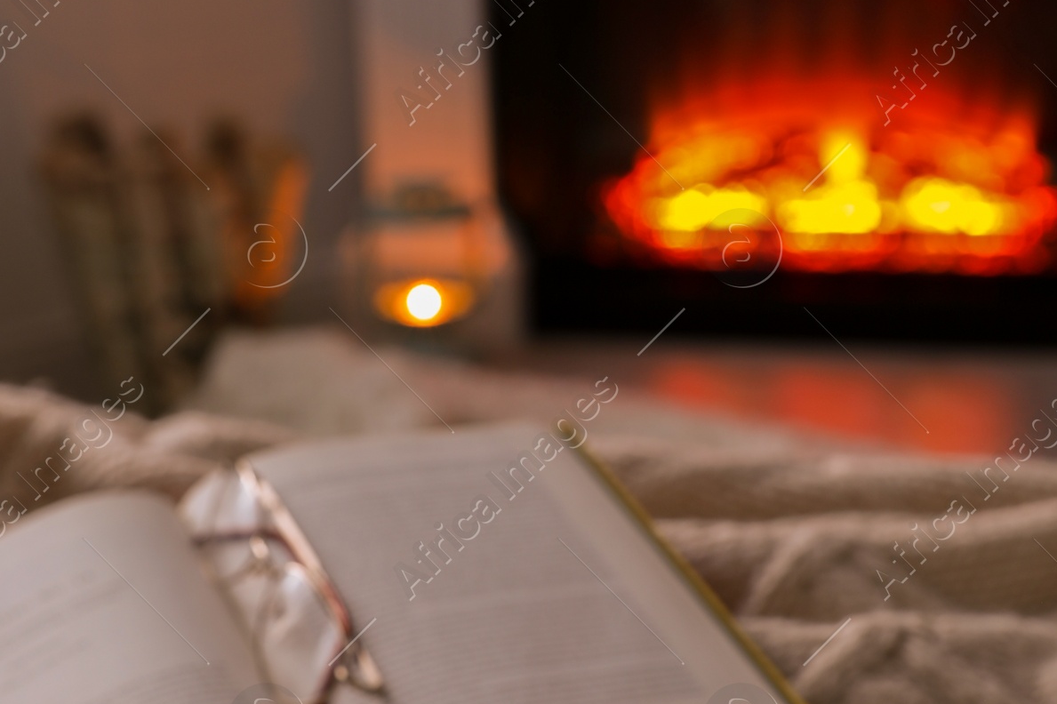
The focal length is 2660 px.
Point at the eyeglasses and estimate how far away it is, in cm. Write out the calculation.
Position in the image: (284, 595)
Opposite edges: (225, 473), (334, 689)
Size in the image = √((334 - 225)² + (689 - 473)²) = 242 px
Real size ≈ 9.3 cm
Distance = focal length · real size / size in the image = 2660 · 9.3 / 242 = 102.2 cm
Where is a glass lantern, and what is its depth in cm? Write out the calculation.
Position in the image: (423, 264)
Opposite edges: (347, 230), (494, 299)
Size in the image = √((494 - 347)² + (299 - 230)²) = 162 px
Real size ≈ 13.4 cm
Distance = focal length · real size / size in the image = 2660 · 13.4 / 162 = 220.0 cm
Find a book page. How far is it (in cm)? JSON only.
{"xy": [507, 616], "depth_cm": 100.4}
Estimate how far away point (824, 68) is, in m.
2.228
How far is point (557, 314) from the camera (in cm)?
234.1
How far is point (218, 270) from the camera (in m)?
2.177
